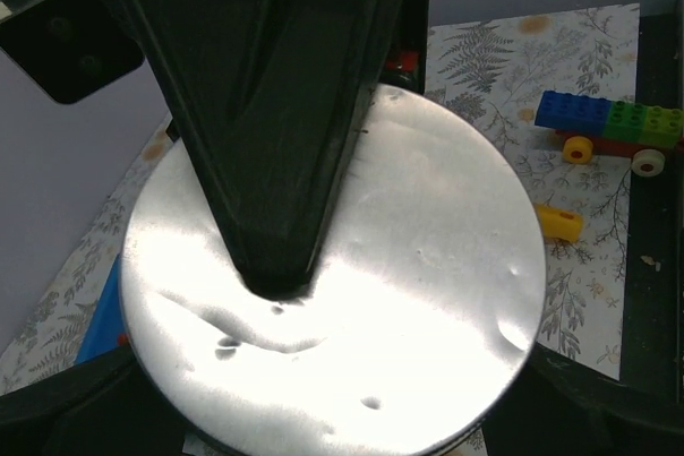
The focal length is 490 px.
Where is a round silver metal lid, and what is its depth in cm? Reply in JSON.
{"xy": [336, 381], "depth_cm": 8.3}
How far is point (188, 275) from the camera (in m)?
0.090
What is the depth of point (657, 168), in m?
0.461
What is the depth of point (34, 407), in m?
0.073
